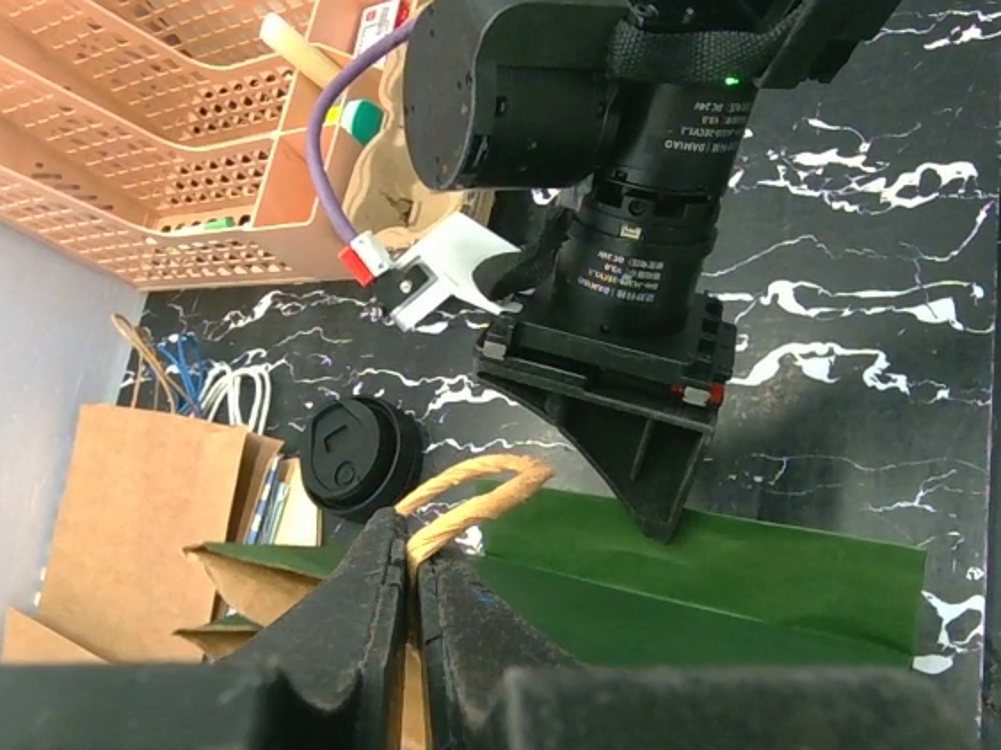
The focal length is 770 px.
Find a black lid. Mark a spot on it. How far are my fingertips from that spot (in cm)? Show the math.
Where the fingertips would meet: pixel (411, 525), depth ≈ 14.9 cm
Black lid: pixel (361, 454), depth ≈ 52.4 cm
Forward = object depth − fingertip depth = 52.4 − 14.9 = 37.5 cm
Right of the fingertips ≈ -3.9 cm
Down from the fingertips ≈ -0.4 cm
Straight-line distance = √(forward² + right² + down²) = √(37.5² + (-3.9)² + (-0.4)²) = 37.7 cm
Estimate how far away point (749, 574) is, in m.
0.335
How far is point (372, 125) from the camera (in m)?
0.597
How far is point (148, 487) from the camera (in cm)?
62.6
